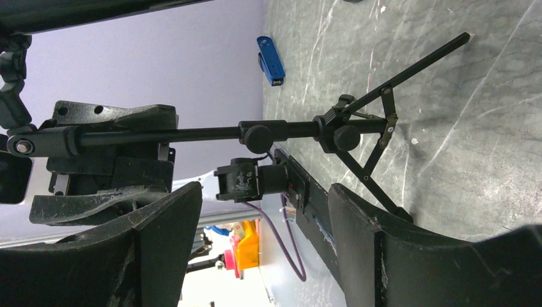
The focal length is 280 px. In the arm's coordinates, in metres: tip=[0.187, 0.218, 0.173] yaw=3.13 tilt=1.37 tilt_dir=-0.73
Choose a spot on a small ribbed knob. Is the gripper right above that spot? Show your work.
Small ribbed knob: pixel (347, 137)
Where the gripper would land: (493, 168)
Offset right in the picture ≈ -0.064 m
Offset up in the picture ≈ 0.016 m
Picture right, in the arm's axes = (cos(yaw), sin(yaw)) = (cos(3.13), sin(3.13)) = (-1.000, 0.012)
Picture up, in the arm's axes = (-sin(yaw), cos(yaw)) = (-0.012, -1.000)
Move = offset right × picture right + offset up × picture up = -0.064 × (-1.000, 0.012) + 0.016 × (-0.012, -1.000) = (0.064, -0.017) m
Goal = tip + move = (0.187, 0.218) + (0.064, -0.017) = (0.251, 0.201) m
Length of the move = √(0.064² + (-0.017)²) = 0.066 m
Lined up (within 0.02 m)? 0.066 ≥ 0.02, so no
